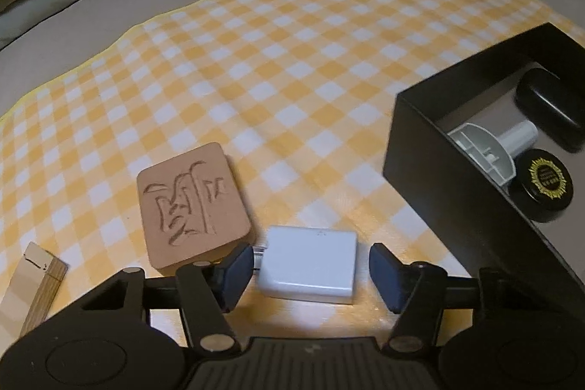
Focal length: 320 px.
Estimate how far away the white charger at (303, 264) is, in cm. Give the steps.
Physical size ≈ 3.7 cm
Edges: (301, 300), (307, 228)
Size in pixels = √((307 − 301)² + (300 − 228)²) = 72 px
Depth = focal length × physical size ÷ size in pixels = 320 × 3.7 ÷ 72 = 16.4 cm
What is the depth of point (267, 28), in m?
0.309
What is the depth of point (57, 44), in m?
0.358
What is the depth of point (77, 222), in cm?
18.9
